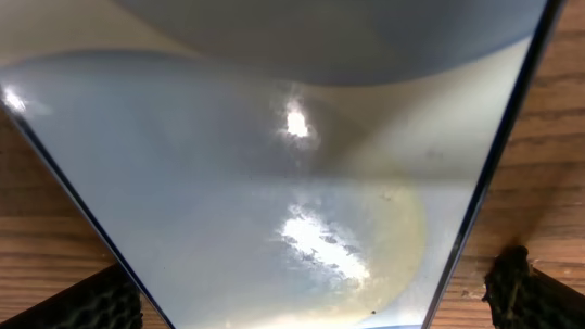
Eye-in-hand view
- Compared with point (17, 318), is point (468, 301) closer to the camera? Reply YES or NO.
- NO
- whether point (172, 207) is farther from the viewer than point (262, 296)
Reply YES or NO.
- NO
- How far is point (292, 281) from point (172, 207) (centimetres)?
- ~3.3 cm
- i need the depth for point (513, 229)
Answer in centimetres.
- ~7.6 cm
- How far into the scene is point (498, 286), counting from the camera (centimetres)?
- ~8.5 cm
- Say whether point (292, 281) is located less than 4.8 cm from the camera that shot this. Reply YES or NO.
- NO
